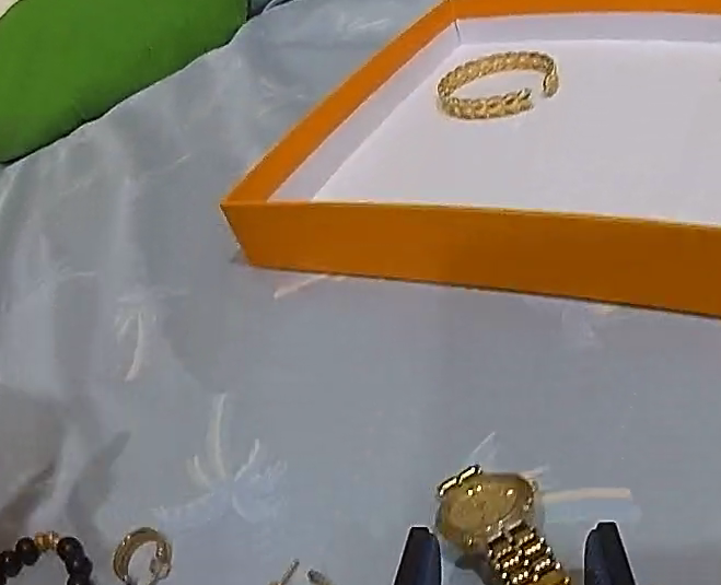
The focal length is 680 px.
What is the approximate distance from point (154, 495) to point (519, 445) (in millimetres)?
108

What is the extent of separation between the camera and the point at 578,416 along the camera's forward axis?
16.1 cm

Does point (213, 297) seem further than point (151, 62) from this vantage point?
No

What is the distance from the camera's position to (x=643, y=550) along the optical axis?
0.420ft

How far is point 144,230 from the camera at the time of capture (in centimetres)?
32.5

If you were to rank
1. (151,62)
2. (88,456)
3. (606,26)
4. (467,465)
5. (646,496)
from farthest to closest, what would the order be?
(151,62) > (606,26) > (88,456) > (467,465) > (646,496)

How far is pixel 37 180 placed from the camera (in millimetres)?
470

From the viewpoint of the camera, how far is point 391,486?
0.540 feet

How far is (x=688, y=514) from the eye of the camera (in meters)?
0.130

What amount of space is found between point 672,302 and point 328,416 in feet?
0.334

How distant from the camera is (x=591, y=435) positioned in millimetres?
155

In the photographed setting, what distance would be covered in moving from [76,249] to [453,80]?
0.213 metres

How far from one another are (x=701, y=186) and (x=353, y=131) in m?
0.157

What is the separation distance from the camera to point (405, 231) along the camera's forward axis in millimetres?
207

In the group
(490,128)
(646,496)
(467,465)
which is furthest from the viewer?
(490,128)

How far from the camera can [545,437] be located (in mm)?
160

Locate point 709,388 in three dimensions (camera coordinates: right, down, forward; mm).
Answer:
(87, 23, 153)

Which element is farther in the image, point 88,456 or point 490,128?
point 490,128

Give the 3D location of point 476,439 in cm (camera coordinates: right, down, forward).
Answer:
(2.9, 3.7, 16.7)

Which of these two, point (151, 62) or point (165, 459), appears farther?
point (151, 62)

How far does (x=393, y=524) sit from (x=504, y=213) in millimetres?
88

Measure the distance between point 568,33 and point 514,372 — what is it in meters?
0.233

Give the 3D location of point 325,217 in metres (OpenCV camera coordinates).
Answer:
(-0.012, -0.025, 0.221)
